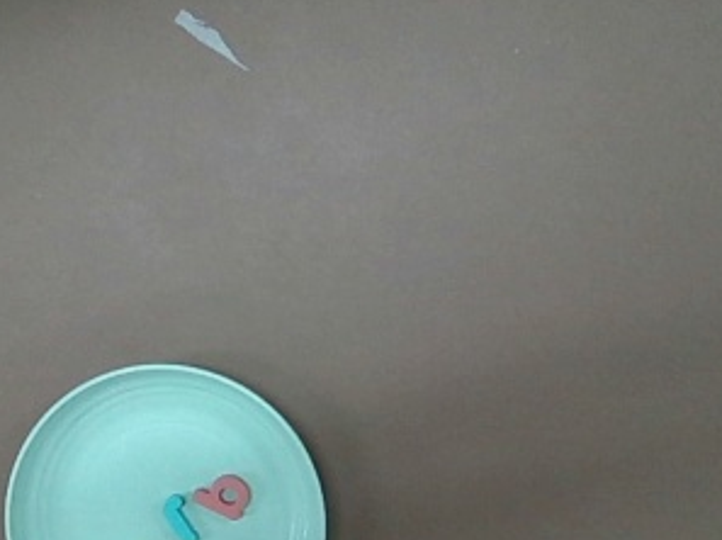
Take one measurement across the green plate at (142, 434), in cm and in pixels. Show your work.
Physical span ~ 19.7 cm
Edge pixels: (6, 522), (324, 522)
Apparent span = 324 - 6 = 318 px
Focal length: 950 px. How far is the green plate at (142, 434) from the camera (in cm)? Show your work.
Depth = focal length * physical span / apparent span = 950 * 19.7 / 318 = 58.9 cm
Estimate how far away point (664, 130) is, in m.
0.56
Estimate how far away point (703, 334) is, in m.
0.57
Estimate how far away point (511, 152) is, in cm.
56.5
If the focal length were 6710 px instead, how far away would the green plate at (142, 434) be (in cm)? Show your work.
Depth = focal length * physical span / apparent span = 6710 * 19.7 / 318 = 415.7 cm
